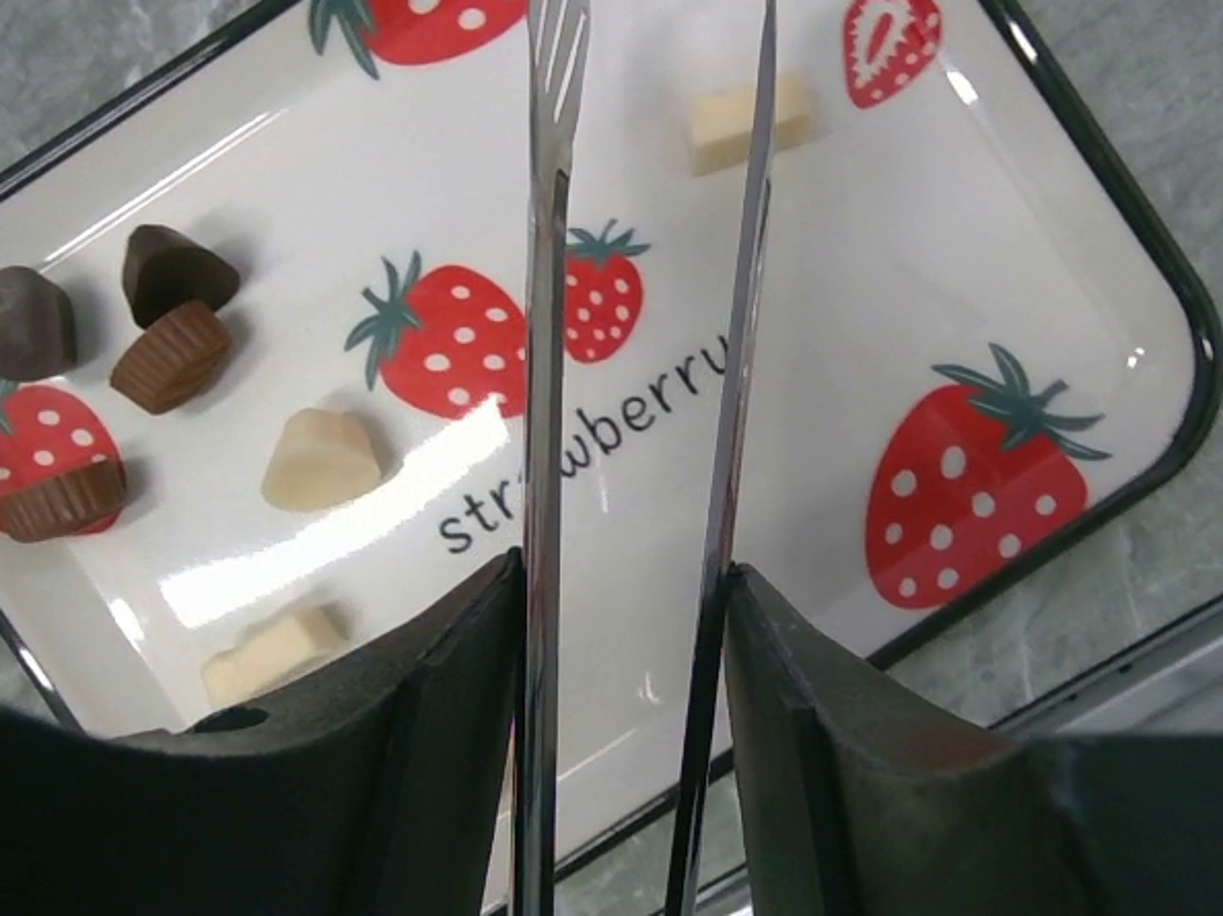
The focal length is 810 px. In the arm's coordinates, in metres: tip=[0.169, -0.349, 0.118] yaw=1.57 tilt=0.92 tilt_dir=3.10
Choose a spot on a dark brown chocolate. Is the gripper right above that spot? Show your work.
Dark brown chocolate: at (167, 367)
Going straight down, the gripper lands at: (624, 549)
Error right in the picture: about -0.132 m
Error up in the picture: about 0.052 m
Picture right, in the arm's axes = (cos(yaw), sin(yaw)) = (cos(1.57), sin(1.57)) = (0.001, 1.000)
Picture up, in the arm's axes = (-sin(yaw), cos(yaw)) = (-1.000, 0.001)
Move = error right * picture right + error up * picture up = -0.132 * (0.001, 1.000) + 0.052 * (-1.000, 0.001) = (-0.052, -0.132) m
Target = tip + move = (0.169, -0.349) + (-0.052, -0.132) = (0.117, -0.481) m
Length of the move = sqrt((-0.052)^2 + (-0.132)^2) = 0.142 m
Lined up (within 0.02 m)? 0.142 >= 0.02, so no
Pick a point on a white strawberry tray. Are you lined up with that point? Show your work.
White strawberry tray: at (958, 268)
Going straight down, the gripper lands at: (624, 549)
Error right in the picture: about 0.103 m
Error up in the picture: about 0.088 m
Picture right, in the arm's axes = (cos(yaw), sin(yaw)) = (cos(1.57), sin(1.57)) = (0.001, 1.000)
Picture up, in the arm's axes = (-sin(yaw), cos(yaw)) = (-1.000, 0.001)
Move = error right * picture right + error up * picture up = 0.103 * (0.001, 1.000) + 0.088 * (-1.000, 0.001) = (-0.088, 0.103) m
Target = tip + move = (0.169, -0.349) + (-0.088, 0.103) = (0.081, -0.246) m
Length of the move = sqrt((-0.088)^2 + 0.103^2) = 0.135 m
Lined up (within 0.02 m)? 0.135 >= 0.02, so no
